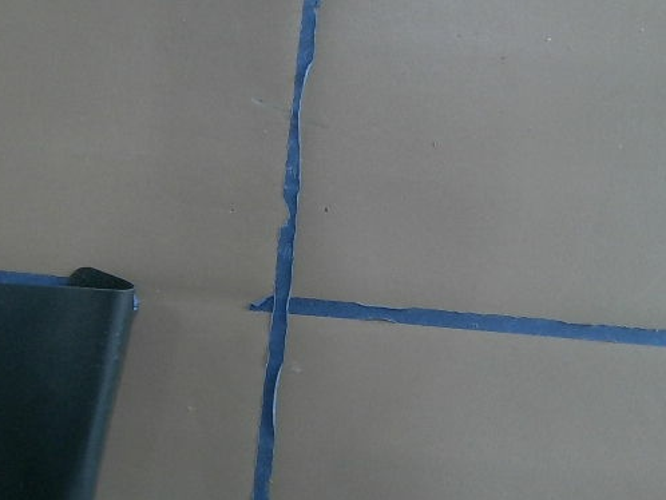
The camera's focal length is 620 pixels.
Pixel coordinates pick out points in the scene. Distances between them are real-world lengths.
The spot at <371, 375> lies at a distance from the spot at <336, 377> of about 20mm.
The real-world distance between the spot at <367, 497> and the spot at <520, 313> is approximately 139mm.
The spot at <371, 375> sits 359mm from the camera.
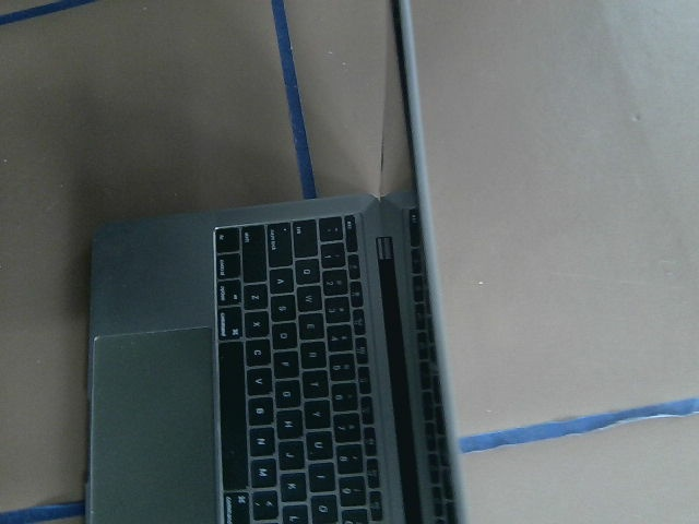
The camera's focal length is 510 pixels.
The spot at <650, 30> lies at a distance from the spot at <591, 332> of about 230mm.
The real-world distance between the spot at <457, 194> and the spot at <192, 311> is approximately 204mm.
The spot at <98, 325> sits 363mm from the camera.
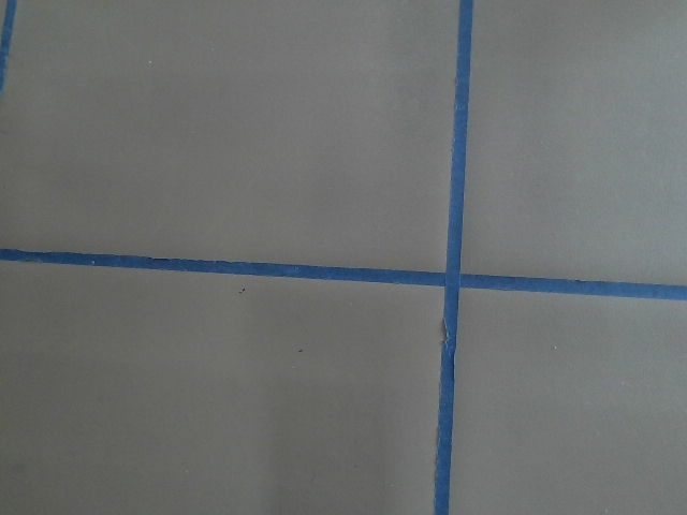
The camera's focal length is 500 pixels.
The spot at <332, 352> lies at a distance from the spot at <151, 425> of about 153mm.
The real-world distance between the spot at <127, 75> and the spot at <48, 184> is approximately 113mm.
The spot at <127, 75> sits 419mm from the camera.
